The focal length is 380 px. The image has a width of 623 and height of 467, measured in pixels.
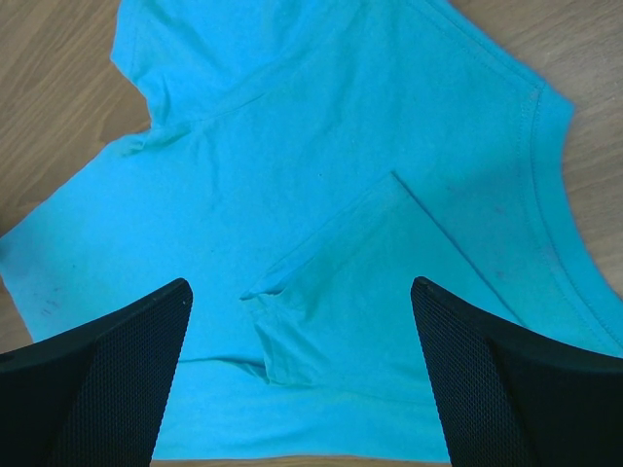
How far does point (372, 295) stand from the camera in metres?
0.268

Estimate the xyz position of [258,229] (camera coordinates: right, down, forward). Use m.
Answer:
(-0.044, -0.005, 0.302)

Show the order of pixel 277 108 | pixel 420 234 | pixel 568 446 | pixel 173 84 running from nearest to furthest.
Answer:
pixel 568 446, pixel 420 234, pixel 277 108, pixel 173 84

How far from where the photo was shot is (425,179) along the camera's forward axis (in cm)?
23.6

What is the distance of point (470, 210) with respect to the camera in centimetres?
22.8

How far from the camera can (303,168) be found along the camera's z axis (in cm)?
27.3

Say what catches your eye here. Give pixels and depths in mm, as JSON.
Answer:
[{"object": "folded-in sleeve", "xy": [321, 292], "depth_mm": 286}]

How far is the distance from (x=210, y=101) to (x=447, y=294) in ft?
0.801

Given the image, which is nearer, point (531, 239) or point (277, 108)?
point (531, 239)

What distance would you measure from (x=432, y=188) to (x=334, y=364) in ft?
0.504

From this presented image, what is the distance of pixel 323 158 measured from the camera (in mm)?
264

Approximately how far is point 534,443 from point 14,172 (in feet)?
1.828

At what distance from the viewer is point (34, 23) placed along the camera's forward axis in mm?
371

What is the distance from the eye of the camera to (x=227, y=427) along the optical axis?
37.2 cm

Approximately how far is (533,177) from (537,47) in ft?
0.221

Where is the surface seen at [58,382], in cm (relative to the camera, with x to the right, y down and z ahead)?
(-5.0, 2.9, 7.4)

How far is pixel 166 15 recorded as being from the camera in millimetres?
292
